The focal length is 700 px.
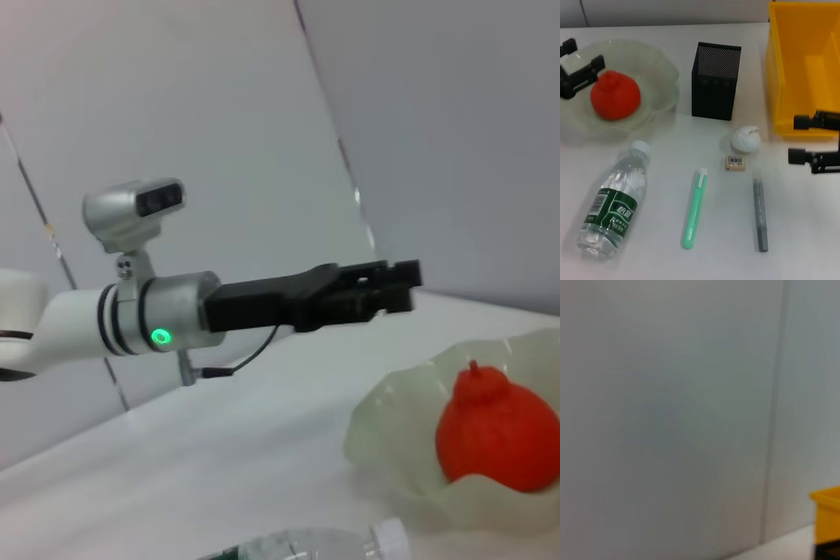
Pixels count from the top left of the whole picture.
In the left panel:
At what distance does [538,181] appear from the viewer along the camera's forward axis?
2.303 feet

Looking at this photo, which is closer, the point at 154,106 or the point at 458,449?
the point at 458,449

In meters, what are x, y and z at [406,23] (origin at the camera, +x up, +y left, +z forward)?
(0.274, -0.135, 0.765)

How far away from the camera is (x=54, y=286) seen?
83.8 cm

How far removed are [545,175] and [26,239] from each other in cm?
56.8

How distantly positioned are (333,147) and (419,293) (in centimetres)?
22.8

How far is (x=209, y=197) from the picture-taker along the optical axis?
90.1 cm

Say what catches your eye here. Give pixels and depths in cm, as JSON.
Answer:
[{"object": "orange", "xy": [496, 433], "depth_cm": 46.1}]

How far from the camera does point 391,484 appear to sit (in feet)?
1.54

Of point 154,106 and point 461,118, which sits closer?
point 461,118

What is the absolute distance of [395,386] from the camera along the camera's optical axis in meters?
0.57

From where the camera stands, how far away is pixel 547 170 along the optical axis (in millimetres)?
688

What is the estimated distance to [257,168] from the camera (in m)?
0.92

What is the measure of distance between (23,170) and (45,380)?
0.822 ft

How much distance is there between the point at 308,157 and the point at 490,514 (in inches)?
23.79

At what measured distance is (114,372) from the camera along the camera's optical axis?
87.6 centimetres

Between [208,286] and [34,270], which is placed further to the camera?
[34,270]

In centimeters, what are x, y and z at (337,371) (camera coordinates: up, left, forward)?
(-10.1, -6.4, 77.9)
